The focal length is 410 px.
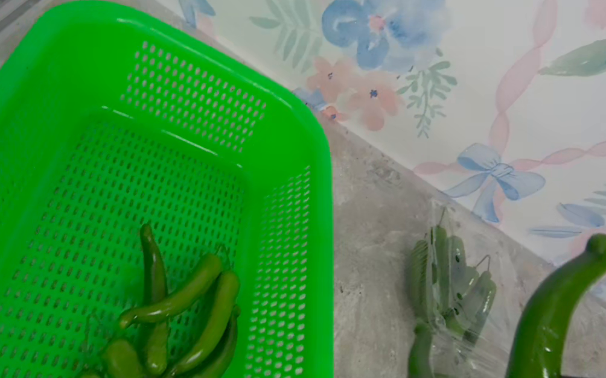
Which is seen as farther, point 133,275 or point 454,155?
point 454,155

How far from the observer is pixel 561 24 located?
485mm

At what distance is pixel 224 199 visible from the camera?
16.47 inches

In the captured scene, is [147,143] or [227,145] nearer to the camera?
[147,143]

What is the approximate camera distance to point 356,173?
56.2cm

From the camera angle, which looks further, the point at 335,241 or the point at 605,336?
the point at 605,336

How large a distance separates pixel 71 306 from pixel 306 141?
0.789 feet

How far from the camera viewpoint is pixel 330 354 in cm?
29.0

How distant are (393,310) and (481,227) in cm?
27.5

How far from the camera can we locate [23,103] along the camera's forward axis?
0.876 feet

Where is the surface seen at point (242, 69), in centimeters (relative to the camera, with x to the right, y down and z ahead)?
(-6.0, -11.0, 38.8)

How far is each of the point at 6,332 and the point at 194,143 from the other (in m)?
0.224

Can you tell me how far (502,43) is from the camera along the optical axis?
0.508 meters

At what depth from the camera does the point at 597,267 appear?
0.173m

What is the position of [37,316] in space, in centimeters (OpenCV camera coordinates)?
(-18.9, 8.4, 28.4)

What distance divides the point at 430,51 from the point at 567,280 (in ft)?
1.351

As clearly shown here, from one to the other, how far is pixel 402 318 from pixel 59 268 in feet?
1.181

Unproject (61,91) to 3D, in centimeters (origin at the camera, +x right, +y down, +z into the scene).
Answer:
(-20.4, -7.7, 32.6)

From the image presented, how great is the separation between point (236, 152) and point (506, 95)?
375mm

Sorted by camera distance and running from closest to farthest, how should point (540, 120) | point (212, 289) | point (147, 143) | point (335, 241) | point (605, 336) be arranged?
point (212, 289) < point (147, 143) < point (335, 241) < point (540, 120) < point (605, 336)

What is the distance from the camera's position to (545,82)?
1.760 ft

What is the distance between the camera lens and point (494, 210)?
710 millimetres

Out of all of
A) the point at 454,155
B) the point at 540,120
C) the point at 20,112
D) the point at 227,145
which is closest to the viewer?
the point at 20,112
